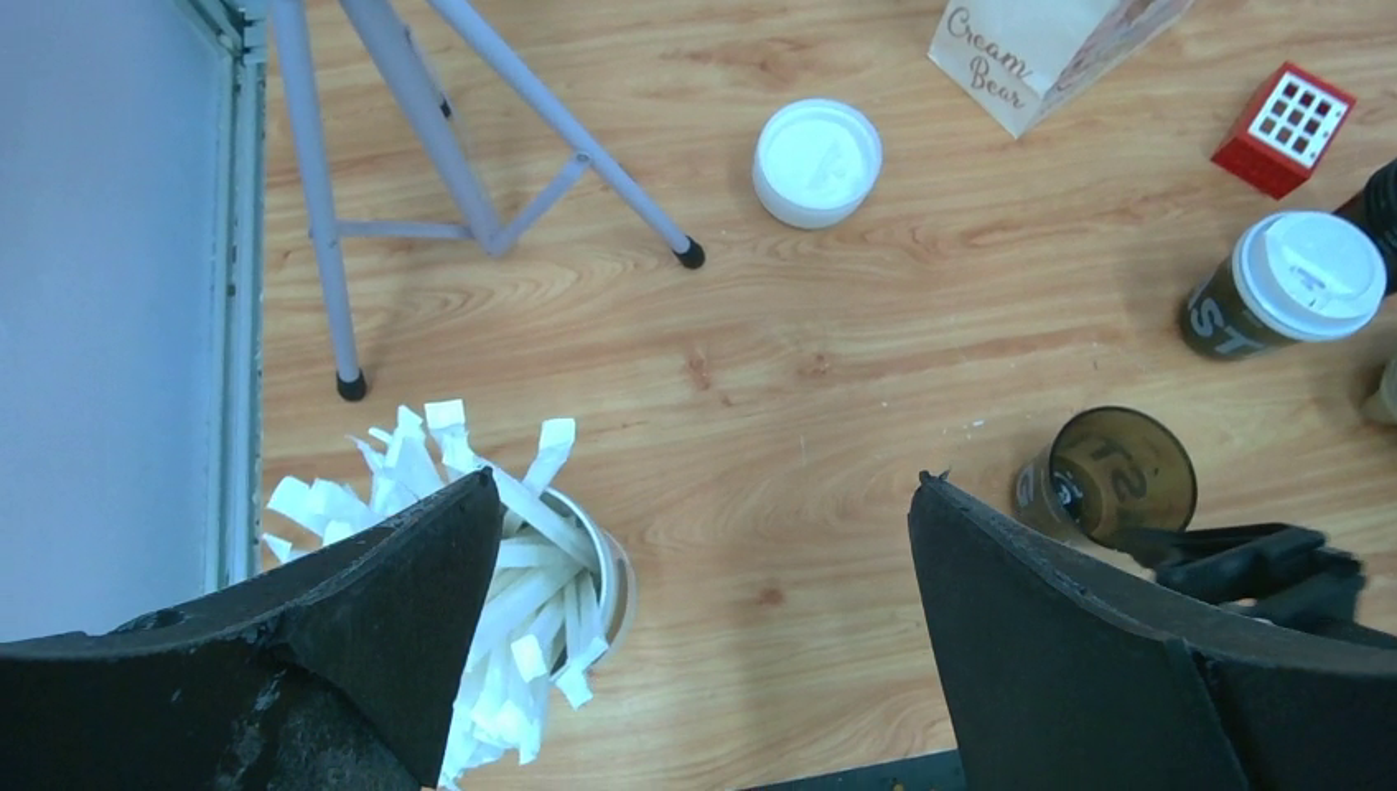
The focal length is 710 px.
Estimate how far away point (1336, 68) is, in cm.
62.1
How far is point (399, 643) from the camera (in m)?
0.099
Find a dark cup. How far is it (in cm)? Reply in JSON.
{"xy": [1107, 482], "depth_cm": 48.3}
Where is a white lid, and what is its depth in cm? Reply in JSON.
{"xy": [1307, 262], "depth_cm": 45.4}
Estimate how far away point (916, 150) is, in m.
0.590
